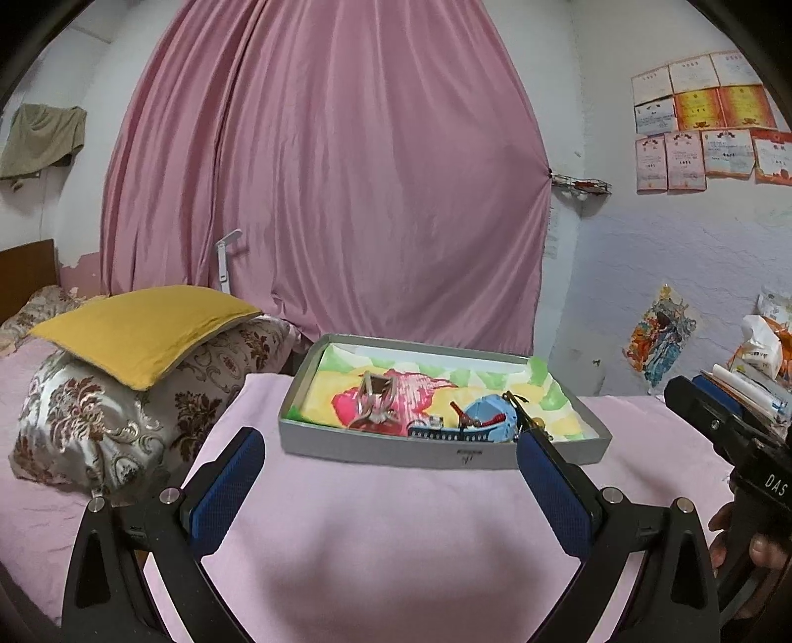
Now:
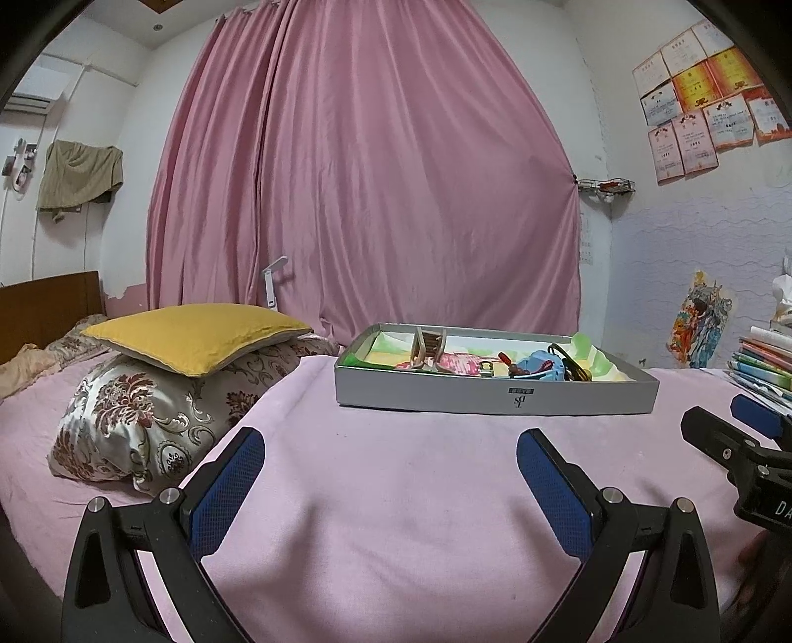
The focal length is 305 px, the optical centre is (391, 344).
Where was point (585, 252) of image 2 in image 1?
[550, 246]
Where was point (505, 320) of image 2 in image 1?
[461, 305]
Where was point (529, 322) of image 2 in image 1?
[485, 309]
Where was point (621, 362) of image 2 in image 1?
[576, 400]
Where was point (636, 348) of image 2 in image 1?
[591, 348]
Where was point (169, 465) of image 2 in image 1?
[124, 477]
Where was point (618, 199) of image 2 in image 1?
[591, 198]
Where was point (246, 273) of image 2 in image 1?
[200, 245]
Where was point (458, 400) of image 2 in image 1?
[404, 457]
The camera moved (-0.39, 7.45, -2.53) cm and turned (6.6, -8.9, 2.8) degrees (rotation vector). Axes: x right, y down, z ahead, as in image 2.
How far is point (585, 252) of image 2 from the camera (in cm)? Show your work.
Match in image 1: (550, 246)
Lens distortion: too large to triangulate
Depth by eye ≈ 131.7 cm
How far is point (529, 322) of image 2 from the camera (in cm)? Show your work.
Match in image 1: (485, 309)
Lens distortion: too large to triangulate
Depth by eye ≈ 138.3 cm
